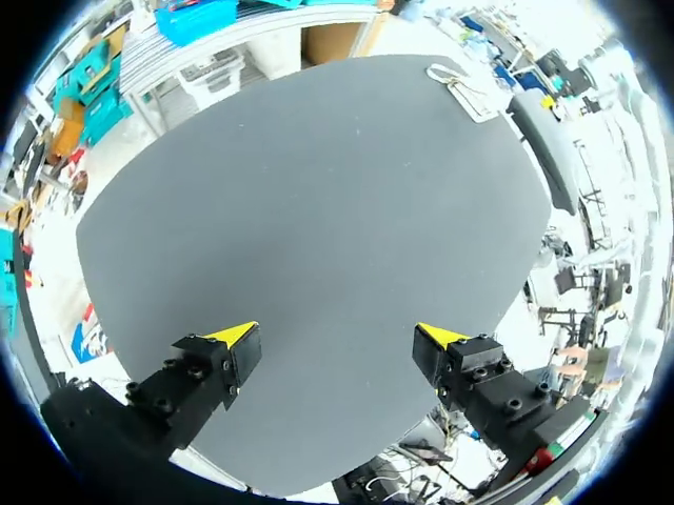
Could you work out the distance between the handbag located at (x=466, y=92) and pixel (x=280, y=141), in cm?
51.9 cm
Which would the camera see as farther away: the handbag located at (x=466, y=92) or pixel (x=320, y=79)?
the handbag located at (x=466, y=92)
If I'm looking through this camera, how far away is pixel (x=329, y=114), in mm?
345 mm
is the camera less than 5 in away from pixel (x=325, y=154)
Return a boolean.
false
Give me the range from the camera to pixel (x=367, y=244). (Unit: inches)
12.9 in
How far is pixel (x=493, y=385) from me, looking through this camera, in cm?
4.9 cm
